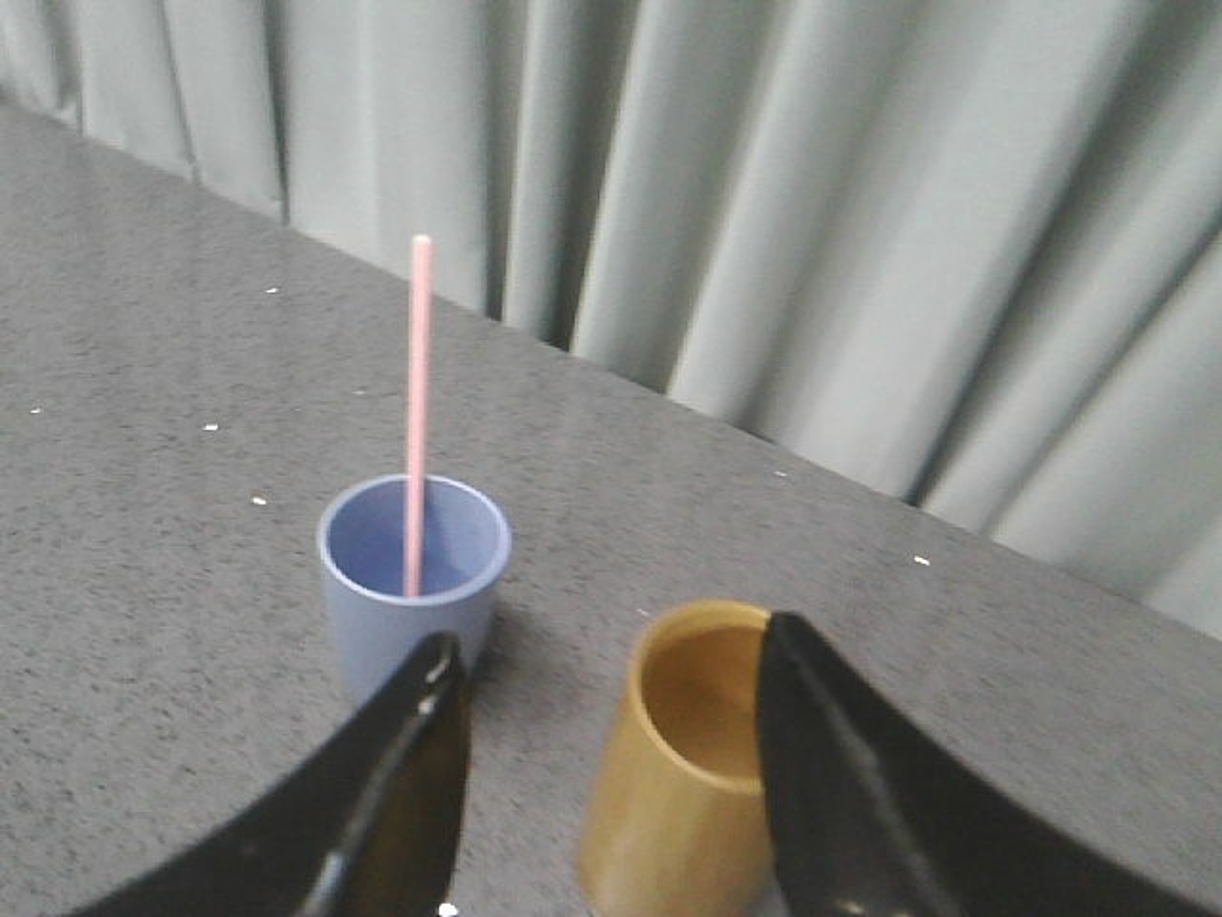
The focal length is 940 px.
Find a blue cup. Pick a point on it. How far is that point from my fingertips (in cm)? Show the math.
Where the fingertips would meet: pixel (629, 694), depth ≈ 11.7 cm
Blue cup: pixel (379, 625), depth ≈ 38.0 cm
Forward = object depth - fingertip depth = 38.0 - 11.7 = 26.3 cm
Right of the fingertips ≈ -9.4 cm
Down from the fingertips ≈ 4.4 cm
Distance = sqrt(forward^2 + right^2 + down^2) = sqrt(26.3^2 + (-9.4)^2 + 4.4^2) = 28.3 cm
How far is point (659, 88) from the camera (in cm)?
60.0
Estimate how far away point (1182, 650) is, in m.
0.579
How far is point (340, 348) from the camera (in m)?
0.674
